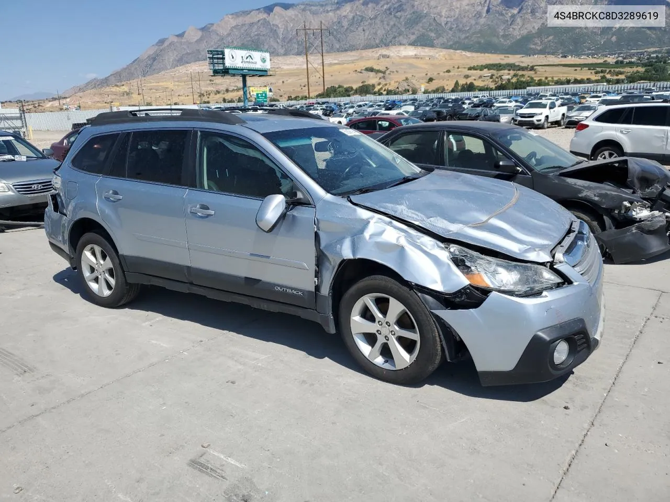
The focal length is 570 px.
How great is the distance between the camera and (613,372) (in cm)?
394

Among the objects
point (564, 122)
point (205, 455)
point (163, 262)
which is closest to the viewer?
point (205, 455)

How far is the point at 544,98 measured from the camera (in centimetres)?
4872

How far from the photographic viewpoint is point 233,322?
512 cm

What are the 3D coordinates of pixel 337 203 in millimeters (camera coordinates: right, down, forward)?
(16, -329, 3906)

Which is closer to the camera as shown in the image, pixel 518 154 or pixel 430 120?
pixel 518 154

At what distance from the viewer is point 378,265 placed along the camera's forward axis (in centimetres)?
375

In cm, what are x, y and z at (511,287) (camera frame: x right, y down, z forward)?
(104, 22, 336)

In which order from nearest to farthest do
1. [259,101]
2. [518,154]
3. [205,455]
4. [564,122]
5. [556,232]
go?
[205,455] → [556,232] → [518,154] → [564,122] → [259,101]

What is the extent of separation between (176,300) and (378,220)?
2920 millimetres

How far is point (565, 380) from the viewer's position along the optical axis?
3838mm

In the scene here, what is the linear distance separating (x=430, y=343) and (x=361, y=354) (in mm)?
572

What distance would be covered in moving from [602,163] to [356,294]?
459 centimetres

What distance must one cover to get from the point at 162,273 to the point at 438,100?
58.6 meters

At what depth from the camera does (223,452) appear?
3.22 m

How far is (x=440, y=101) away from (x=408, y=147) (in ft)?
173

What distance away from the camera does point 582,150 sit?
43.1ft

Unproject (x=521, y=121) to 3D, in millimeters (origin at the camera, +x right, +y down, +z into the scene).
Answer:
(10711, -7466, 32688)

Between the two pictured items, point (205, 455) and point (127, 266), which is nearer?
point (205, 455)

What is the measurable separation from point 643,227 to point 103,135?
5.72 meters

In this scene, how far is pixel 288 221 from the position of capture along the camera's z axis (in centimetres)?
404

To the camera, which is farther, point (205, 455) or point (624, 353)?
point (624, 353)

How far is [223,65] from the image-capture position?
209 feet
